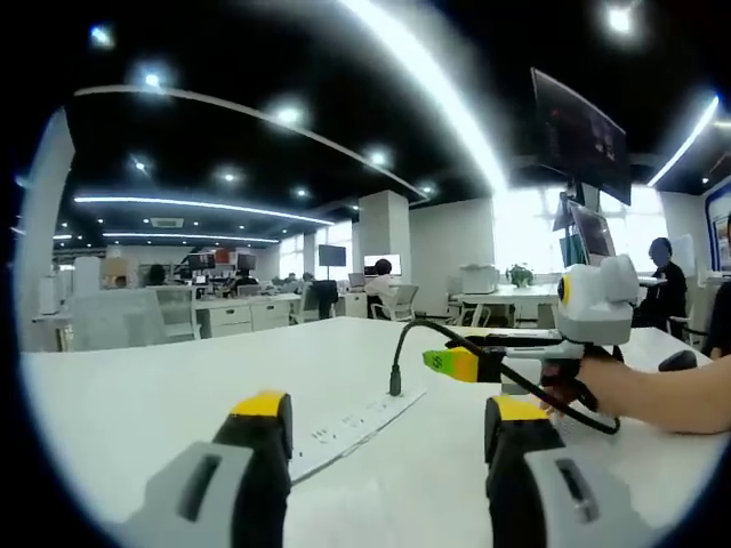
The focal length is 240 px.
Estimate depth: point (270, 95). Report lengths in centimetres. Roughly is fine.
177 centimetres
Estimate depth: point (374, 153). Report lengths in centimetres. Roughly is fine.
328 centimetres
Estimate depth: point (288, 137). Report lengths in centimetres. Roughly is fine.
268 centimetres
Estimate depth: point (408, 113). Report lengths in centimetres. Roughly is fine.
236 centimetres
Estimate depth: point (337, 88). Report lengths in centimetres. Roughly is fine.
188 centimetres
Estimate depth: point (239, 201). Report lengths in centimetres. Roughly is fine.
427 centimetres
